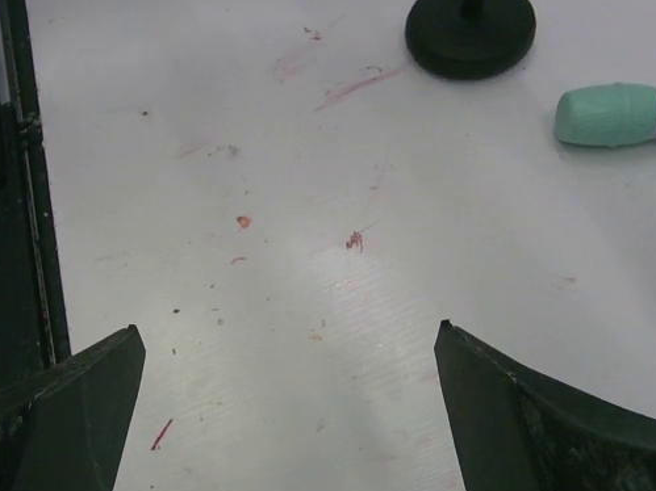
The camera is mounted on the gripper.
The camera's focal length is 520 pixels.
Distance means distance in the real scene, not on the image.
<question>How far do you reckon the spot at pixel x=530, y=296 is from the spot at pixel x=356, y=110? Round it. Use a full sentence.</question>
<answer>distance from the spot at pixel x=530, y=296 to the spot at pixel x=356, y=110 is roughly 21 cm</answer>
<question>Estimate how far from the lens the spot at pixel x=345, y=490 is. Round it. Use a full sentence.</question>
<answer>Looking through the camera, the spot at pixel x=345, y=490 is about 31 cm away.</answer>
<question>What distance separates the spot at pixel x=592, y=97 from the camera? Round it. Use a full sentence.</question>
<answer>The spot at pixel x=592, y=97 appears at a camera distance of 38 cm.</answer>
